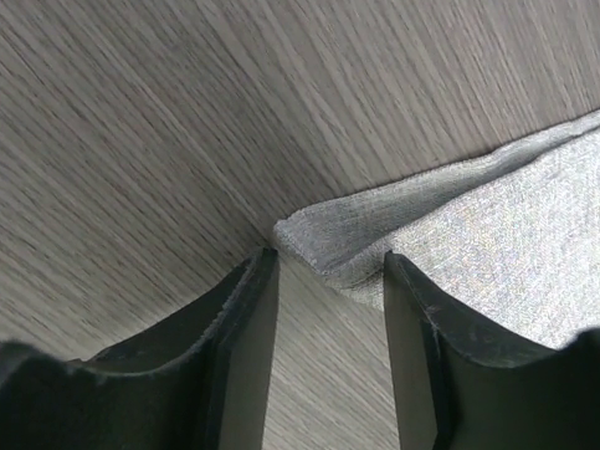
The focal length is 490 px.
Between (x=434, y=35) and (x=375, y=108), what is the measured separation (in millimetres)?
32

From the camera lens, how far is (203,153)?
0.138 meters

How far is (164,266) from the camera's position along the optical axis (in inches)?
5.65

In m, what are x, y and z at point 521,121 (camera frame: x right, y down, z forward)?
(0.085, -0.040, 0.180)

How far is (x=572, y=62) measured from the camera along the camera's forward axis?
0.181 meters

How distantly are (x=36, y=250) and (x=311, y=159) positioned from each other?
78mm

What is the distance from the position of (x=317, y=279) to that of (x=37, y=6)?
0.353 feet

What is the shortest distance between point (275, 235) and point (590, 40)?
148mm

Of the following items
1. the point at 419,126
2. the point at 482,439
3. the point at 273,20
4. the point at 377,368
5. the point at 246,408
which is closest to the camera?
the point at 482,439

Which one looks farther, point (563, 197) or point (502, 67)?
point (563, 197)

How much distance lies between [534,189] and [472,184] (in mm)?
33

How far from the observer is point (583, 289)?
0.225 metres

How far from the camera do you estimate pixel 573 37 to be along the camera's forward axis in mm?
177

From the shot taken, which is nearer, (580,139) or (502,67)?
(502,67)

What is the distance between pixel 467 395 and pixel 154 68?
0.109m

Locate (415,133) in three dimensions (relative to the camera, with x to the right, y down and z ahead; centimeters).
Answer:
(3.9, -3.1, 16.3)

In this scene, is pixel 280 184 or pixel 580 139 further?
pixel 580 139

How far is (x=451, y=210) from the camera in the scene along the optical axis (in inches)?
7.02

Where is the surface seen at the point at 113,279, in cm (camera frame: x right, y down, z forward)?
(-5.1, 1.5, 13.9)

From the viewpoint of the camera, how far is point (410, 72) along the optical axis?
0.155 meters

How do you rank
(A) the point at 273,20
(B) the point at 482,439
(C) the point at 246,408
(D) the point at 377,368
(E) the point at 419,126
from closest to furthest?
(B) the point at 482,439, (C) the point at 246,408, (A) the point at 273,20, (E) the point at 419,126, (D) the point at 377,368

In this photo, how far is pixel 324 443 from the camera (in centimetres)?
18.8

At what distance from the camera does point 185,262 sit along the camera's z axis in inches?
5.74
